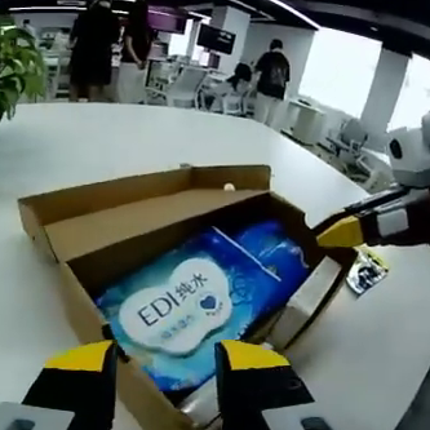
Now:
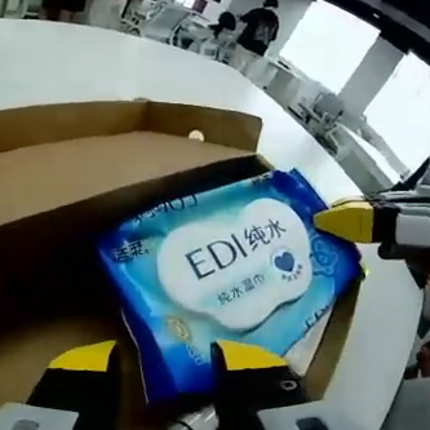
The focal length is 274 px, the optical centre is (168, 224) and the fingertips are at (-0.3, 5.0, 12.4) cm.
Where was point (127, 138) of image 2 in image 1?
[182, 195]
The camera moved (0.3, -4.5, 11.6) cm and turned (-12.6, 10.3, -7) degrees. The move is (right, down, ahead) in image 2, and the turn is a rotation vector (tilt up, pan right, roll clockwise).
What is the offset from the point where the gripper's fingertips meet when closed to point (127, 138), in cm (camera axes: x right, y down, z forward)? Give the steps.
Match in image 1: (182, 195)
Lens distortion: too large to triangulate
Depth by eye ≈ 26.8 cm
Right of the camera ≈ -4.2 cm
Down from the camera ≈ -8.7 cm
From the fingertips = (right, down, depth) - fingertips = (-4.2, -8.7, 26.8) - (-0.3, 5.0, 12.4) = (-3.9, -13.7, 14.4) cm
Between the fingers? no
